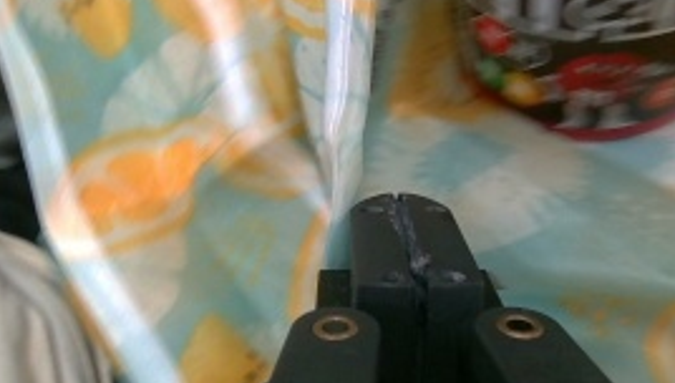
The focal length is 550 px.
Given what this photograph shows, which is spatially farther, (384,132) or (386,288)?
(384,132)

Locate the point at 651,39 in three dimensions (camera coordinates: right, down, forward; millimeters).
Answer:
(54, -26, 93)

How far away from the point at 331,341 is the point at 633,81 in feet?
0.256

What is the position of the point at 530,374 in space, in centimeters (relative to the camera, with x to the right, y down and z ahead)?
(2.2, 2.1, 6.1)

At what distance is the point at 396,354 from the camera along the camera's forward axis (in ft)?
0.259

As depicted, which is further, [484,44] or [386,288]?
[484,44]

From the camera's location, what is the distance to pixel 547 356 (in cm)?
6.4

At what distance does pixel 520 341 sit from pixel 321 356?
0.99 inches

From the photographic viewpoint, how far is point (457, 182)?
0.127 metres

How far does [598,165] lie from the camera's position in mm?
122

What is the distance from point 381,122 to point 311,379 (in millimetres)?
91

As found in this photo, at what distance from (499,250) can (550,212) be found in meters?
0.016

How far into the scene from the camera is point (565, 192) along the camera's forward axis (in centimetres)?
12.2

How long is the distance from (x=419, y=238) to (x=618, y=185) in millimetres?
58

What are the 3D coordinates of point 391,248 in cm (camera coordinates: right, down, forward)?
(0.9, 0.9, 8.8)

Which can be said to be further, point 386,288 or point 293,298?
point 293,298

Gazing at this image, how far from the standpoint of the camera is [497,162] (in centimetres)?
12.9

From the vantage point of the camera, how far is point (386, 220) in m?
0.097

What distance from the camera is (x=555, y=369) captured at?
62 mm

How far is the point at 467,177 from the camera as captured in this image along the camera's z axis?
126 millimetres

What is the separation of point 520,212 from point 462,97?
0.033 meters
